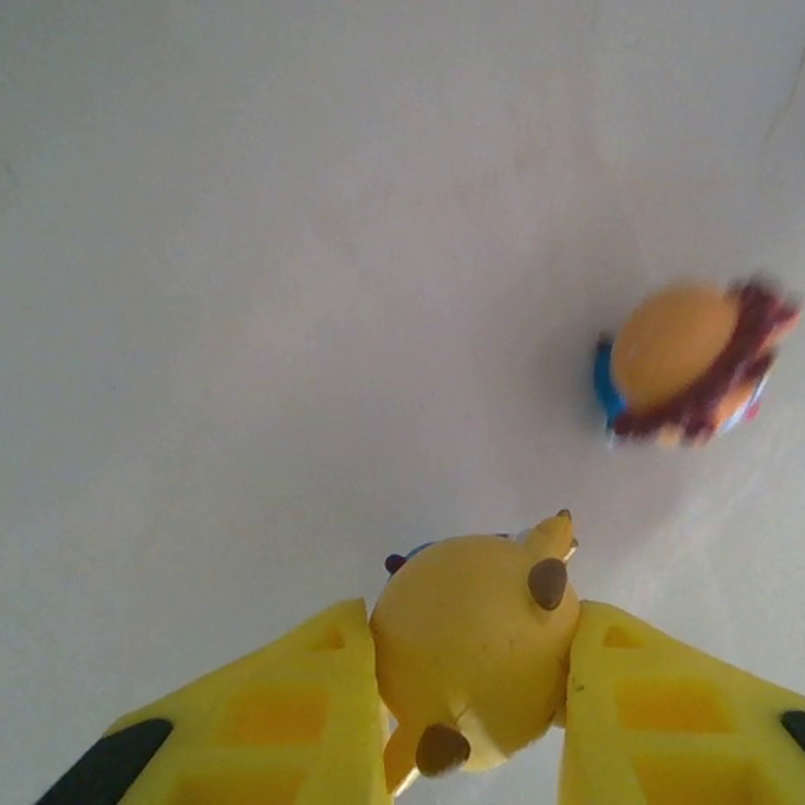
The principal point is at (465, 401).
- Roughly where is the yellow-capped toy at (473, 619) relative to the camera, in centimetres? Use x forward, y left, z up for the axes and give x, y, z.
= (7.9, -0.1, -2.6)
- Report x, y, z in centimetres for the orange-topped figurine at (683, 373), relative to the camera, with axes x forward, y left, z up.
= (11.0, -3.6, 0.5)
